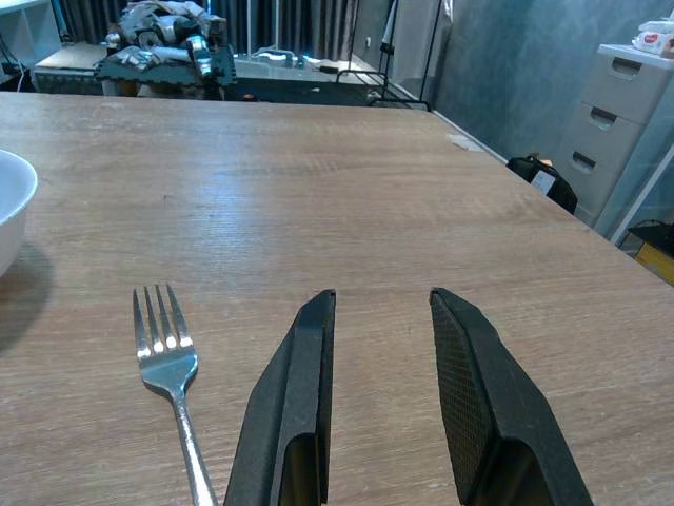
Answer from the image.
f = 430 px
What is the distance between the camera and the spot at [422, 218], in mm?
328
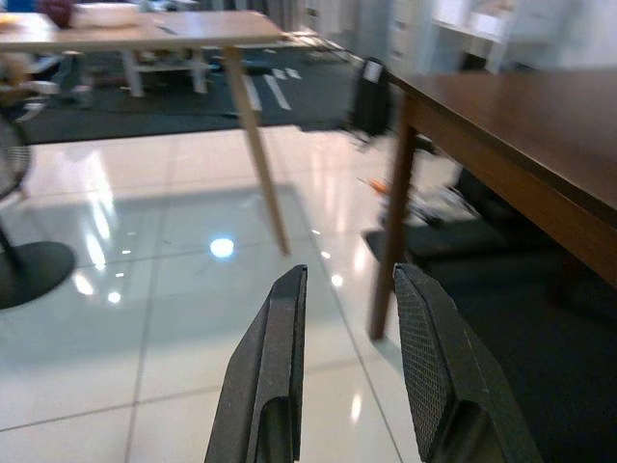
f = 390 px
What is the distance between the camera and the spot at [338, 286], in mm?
1201
